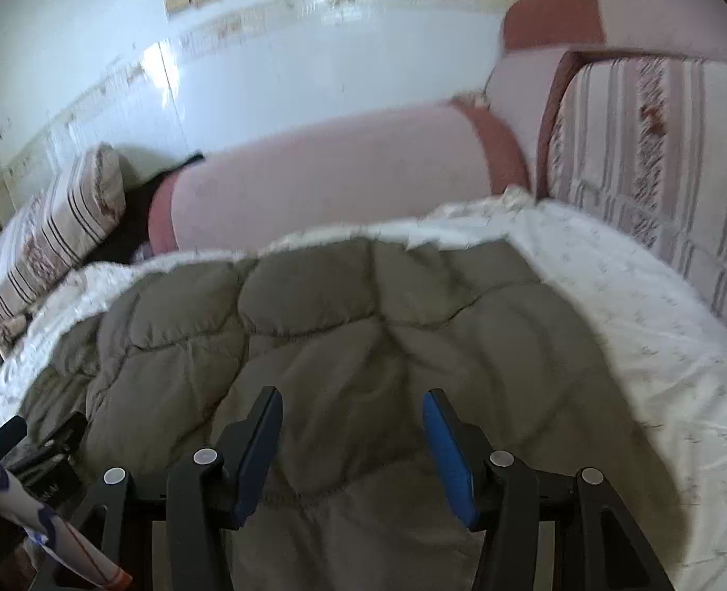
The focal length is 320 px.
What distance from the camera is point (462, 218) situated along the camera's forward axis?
0.536 metres

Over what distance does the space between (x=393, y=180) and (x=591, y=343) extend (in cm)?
47.5

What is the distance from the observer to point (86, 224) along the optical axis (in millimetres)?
532

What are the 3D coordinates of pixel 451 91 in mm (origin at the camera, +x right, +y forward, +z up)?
(242, 732, 559)

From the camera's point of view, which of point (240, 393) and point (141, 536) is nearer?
point (141, 536)

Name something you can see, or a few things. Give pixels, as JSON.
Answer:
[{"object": "sheet", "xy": [646, 305]}]

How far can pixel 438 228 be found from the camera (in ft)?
1.679

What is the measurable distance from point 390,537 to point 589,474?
0.283 feet

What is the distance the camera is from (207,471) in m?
0.063

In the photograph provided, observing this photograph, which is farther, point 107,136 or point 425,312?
point 107,136

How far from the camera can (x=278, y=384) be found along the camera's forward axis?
165 millimetres

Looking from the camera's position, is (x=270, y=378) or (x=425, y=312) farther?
(x=425, y=312)

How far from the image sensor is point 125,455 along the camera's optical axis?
128 millimetres

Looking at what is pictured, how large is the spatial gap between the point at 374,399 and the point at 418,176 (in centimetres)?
49.9

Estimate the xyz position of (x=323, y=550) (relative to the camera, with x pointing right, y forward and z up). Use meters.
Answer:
(-0.016, 0.103, -0.105)

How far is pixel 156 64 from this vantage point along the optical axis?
0.591 metres

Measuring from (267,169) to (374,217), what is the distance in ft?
0.729

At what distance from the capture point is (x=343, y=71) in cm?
69.0
